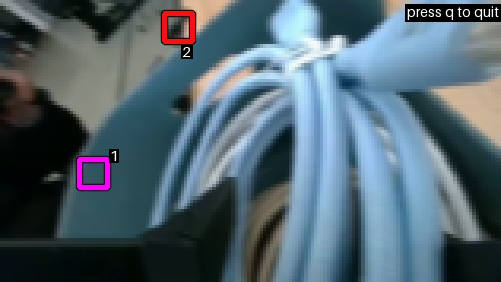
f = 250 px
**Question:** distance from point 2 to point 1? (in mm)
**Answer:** 374 mm

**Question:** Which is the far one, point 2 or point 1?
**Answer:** point 2

